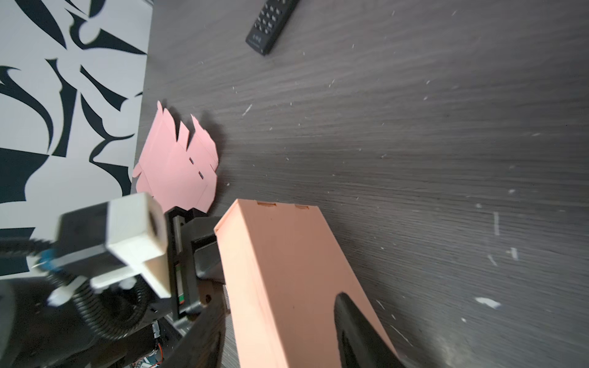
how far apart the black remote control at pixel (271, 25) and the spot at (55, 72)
Straight line: 57.1 cm.
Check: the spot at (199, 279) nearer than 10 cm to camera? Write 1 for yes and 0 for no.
0
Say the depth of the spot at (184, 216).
Somewhere near 21.2 cm.
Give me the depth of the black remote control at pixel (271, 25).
It's 27.9 cm away.
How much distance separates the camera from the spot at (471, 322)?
That's 16.3 cm.
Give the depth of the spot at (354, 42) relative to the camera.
About 23.4 cm.
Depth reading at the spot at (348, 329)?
It's roughly 7.5 cm from the lens.
